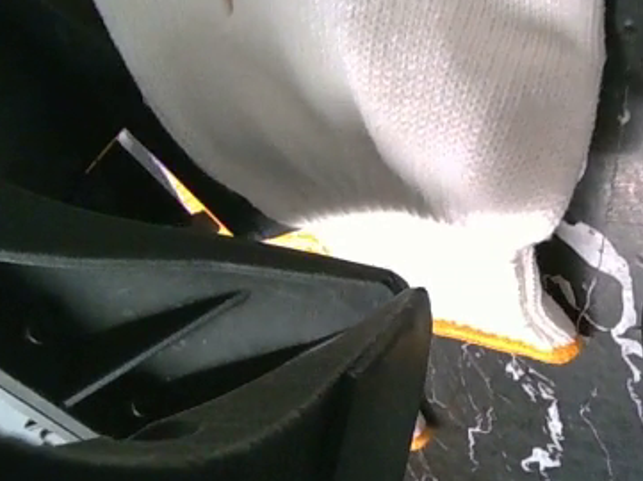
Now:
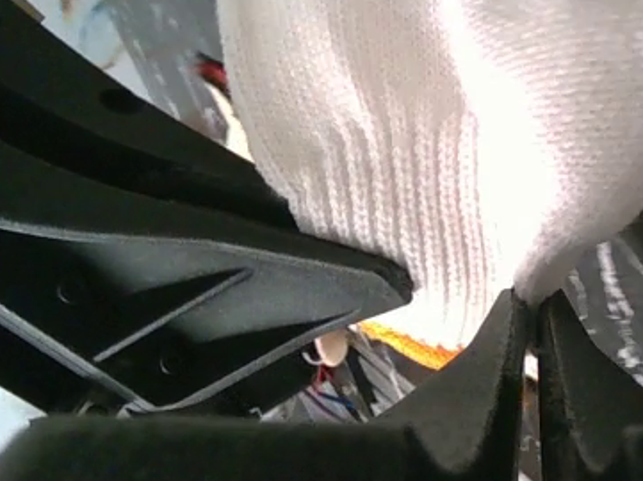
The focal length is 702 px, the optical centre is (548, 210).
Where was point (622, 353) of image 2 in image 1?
[509, 368]
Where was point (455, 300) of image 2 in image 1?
hidden
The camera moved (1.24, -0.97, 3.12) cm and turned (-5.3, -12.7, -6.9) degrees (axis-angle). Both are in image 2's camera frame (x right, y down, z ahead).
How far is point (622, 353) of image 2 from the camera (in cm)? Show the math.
Match in image 1: (509, 368)
Lens distortion: small
With the camera's turn undone = (509, 368) rotated by (5.3, 12.7, 6.9) degrees = (650, 306)
Disparity in y = 306 - 353 = -47 px
Pixels from centre = 306 - 210 = 96 px
Depth = (focal length · move down - pixels from centre · move ahead) / disparity = (702 · (-0.97) - 96 · 3.12) / (-47) = (-680.94 - 299.52) / (-47) = -980.46 / (-47) = 20.9 cm
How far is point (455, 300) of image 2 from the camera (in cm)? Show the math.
Match in image 1: hidden, so can't triangulate
Depth by eye ≈ 15.7 cm
